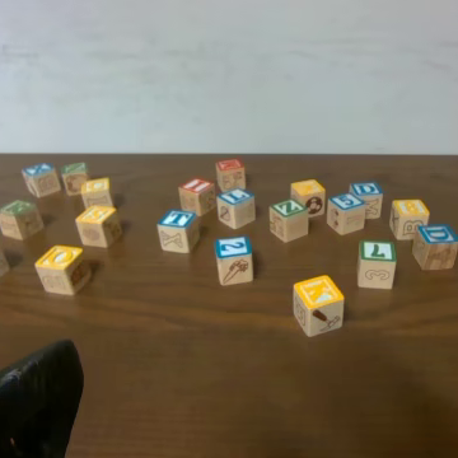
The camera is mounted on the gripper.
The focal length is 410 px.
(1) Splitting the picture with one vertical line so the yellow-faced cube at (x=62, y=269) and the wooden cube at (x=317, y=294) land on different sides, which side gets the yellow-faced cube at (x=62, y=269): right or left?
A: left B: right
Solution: A
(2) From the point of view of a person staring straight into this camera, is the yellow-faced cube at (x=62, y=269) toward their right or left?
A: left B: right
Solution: B
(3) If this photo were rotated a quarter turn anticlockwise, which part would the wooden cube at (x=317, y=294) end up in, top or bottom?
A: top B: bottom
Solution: A
